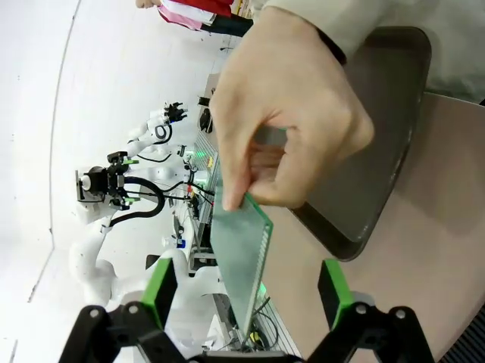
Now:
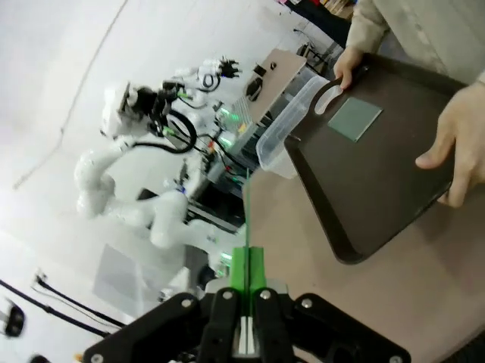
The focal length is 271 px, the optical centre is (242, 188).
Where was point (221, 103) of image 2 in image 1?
[183, 146]
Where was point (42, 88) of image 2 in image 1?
[15, 198]
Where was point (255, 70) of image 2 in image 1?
[200, 103]
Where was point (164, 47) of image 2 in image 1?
[109, 116]
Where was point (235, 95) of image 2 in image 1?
[192, 134]
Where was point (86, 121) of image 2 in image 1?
[68, 214]
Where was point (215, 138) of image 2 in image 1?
[190, 182]
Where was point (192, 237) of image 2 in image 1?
[203, 286]
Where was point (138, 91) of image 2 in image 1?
[88, 174]
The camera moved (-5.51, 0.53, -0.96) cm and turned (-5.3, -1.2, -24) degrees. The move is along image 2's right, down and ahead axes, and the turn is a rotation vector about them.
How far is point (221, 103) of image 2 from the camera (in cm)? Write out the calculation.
Same point in image 1: (183, 146)
Lens distortion: small
Corrected for the turn = (183, 146) rotated by (5.3, 1.2, 24) degrees = (215, 101)
Shift in x = 215 - 221 = -6 px, too small to triangulate
Estimated depth: about 266.1 cm
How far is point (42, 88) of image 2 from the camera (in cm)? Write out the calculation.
Same point in image 1: (15, 198)
Lens distortion: too large to triangulate
Estimated depth: about 283.8 cm
